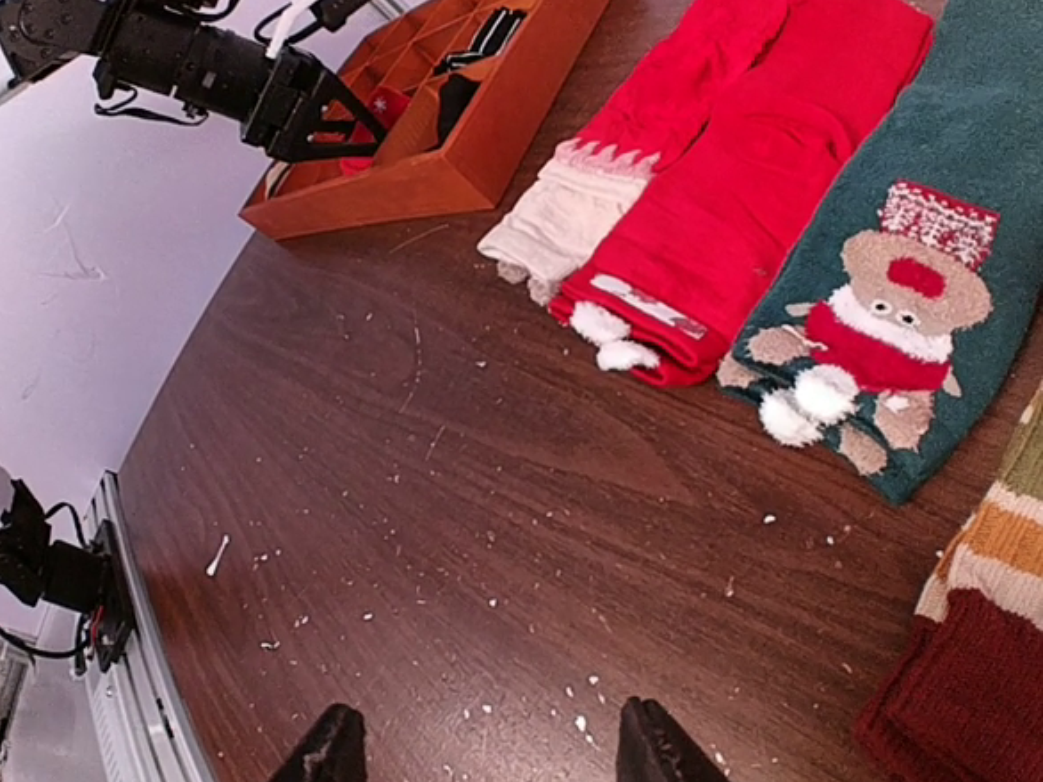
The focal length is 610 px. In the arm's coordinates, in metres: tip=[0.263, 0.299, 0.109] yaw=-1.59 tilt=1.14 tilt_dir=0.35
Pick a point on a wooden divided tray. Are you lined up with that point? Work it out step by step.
Wooden divided tray: at (415, 177)
Where the gripper would land if it went straight down: (696, 735)
Error right in the picture ≈ -0.097 m
Error up in the picture ≈ 0.312 m
Picture right, in the arm's axes = (cos(yaw), sin(yaw)) = (cos(-1.59), sin(-1.59)) = (-0.019, -1.000)
Picture up, in the arm's axes = (-sin(yaw), cos(yaw)) = (1.000, -0.019)
Move = error right × picture right + error up × picture up = -0.097 × (-0.019, -1.000) + 0.312 × (1.000, -0.019) = (0.314, 0.091) m
Goal = tip + move = (0.263, 0.299) + (0.314, 0.091) = (0.577, 0.390) m
Length of the move = √(0.314² + 0.091²) = 0.327 m
Lined up (within 0.02 m)? 0.327 ≥ 0.02, so no
